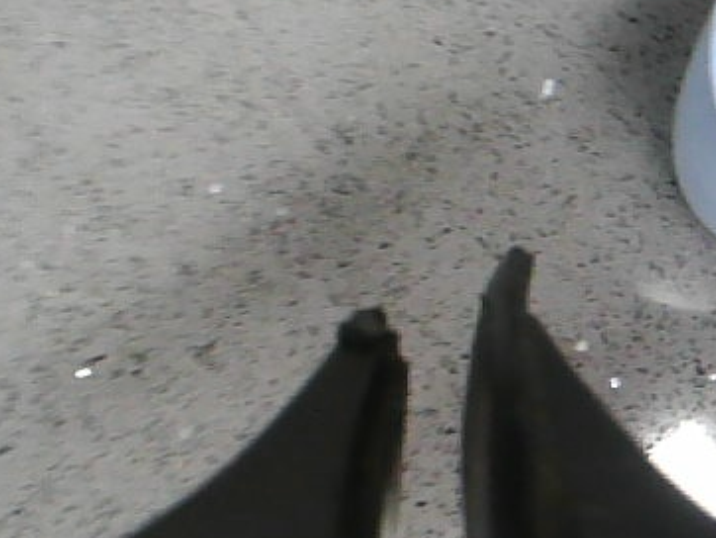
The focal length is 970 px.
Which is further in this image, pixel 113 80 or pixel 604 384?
pixel 113 80

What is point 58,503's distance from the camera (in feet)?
0.986

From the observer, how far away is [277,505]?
78 millimetres

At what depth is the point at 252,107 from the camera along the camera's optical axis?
30.5cm

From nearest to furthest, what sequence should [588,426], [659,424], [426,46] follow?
[588,426]
[659,424]
[426,46]

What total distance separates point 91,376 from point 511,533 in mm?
233

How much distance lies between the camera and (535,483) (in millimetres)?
84

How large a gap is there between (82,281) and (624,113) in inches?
6.79

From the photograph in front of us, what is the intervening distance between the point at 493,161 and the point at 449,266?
0.035 meters

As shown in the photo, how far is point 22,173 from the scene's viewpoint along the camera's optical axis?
1.026 ft

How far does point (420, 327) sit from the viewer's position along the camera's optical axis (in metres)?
0.291

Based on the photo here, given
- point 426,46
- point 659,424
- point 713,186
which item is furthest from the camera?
point 426,46

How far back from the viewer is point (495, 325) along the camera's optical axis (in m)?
0.118

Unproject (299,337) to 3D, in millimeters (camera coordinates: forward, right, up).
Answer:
(295, -17, -20)

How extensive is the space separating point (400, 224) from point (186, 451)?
90 mm

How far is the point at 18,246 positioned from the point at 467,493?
0.230m

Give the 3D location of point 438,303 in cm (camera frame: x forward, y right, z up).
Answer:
(29.1, 2.4, -1.0)

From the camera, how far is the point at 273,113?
0.303 metres

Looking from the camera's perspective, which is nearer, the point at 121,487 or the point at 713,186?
the point at 713,186

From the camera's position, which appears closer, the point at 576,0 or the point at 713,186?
the point at 713,186

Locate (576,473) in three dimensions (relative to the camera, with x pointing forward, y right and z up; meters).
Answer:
(0.082, 0.018, -0.017)

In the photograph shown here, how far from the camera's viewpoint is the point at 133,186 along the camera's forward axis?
0.307m

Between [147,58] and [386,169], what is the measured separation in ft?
0.279
